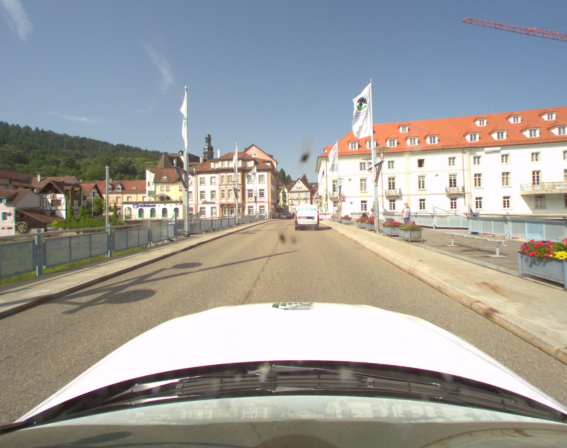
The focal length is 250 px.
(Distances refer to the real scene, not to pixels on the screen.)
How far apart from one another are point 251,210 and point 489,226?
150 ft

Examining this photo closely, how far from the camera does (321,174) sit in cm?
4646

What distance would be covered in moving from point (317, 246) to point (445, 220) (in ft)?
32.1

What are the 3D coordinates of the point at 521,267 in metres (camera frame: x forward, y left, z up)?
(4.95, -4.70, -0.84)

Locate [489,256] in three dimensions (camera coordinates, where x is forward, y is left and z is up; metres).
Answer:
(6.76, -5.57, -0.87)

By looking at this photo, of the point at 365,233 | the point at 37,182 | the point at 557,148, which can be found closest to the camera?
the point at 365,233

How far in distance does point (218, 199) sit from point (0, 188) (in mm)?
49684

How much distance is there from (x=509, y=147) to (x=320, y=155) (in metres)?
28.0

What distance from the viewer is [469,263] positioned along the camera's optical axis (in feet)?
20.2

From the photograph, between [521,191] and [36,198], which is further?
[36,198]

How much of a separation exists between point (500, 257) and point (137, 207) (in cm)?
6092

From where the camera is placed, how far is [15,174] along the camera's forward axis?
65174 mm

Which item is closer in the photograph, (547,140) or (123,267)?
(123,267)

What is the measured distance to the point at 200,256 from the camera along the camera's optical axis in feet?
28.6

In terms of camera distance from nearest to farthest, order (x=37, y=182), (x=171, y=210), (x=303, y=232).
1. (x=303, y=232)
2. (x=171, y=210)
3. (x=37, y=182)

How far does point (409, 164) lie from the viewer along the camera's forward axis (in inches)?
1545

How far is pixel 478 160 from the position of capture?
37477 mm

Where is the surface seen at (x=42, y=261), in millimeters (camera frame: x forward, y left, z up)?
(6358, 5858, -882)

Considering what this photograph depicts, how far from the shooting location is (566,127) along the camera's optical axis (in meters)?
35.1

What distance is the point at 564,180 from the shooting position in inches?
1365

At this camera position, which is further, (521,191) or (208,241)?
(521,191)

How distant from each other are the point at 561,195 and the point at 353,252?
1811 inches

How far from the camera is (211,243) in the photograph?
39.8 ft
